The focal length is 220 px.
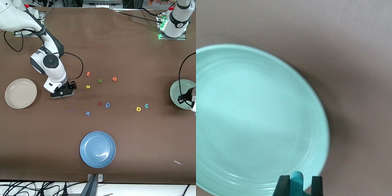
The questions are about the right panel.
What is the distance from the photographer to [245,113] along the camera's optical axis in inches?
10.45

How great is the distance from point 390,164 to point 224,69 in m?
0.223

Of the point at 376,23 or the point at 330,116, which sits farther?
the point at 330,116

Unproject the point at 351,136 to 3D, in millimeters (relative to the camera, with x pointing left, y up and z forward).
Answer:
(-68, -46, 254)

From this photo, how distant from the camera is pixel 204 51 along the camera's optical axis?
226mm

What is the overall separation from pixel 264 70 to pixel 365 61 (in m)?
0.106

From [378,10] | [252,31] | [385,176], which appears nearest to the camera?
[378,10]

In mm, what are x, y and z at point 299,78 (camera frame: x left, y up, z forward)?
(-6, 19, 221)

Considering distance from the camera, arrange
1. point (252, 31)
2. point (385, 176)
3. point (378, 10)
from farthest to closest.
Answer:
point (385, 176) > point (252, 31) > point (378, 10)

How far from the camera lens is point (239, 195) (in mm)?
286

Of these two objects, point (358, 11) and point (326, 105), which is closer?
point (358, 11)

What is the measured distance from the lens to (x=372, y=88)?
23.0 cm

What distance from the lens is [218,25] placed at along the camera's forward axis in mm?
242

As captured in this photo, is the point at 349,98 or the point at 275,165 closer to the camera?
the point at 349,98

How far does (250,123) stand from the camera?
10.56 inches

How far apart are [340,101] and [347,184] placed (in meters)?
0.115

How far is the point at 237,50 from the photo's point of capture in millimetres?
227

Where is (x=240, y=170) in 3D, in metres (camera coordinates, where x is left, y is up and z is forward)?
(0.070, -0.095, 0.292)

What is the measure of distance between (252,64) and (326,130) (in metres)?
0.105

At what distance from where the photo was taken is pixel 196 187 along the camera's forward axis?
1.070 ft

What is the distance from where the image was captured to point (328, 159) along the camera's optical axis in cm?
27.0

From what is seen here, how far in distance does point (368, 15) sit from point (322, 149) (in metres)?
0.145

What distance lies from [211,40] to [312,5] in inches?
4.51
